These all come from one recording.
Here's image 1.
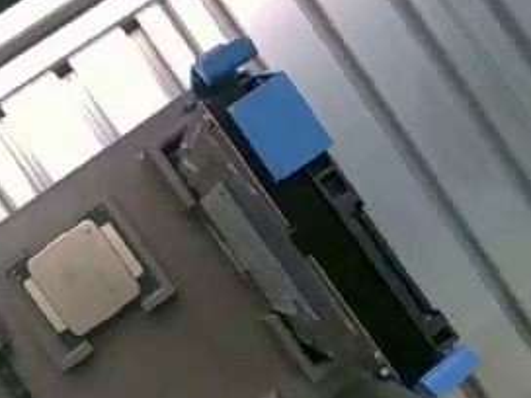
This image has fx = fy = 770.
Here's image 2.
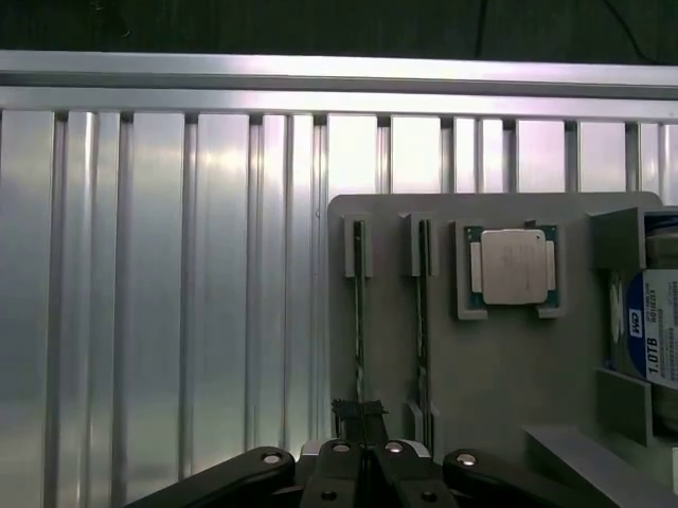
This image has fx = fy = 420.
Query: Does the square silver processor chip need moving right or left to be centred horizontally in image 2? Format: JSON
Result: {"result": "left"}
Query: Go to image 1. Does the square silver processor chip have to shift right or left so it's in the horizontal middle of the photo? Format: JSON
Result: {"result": "right"}
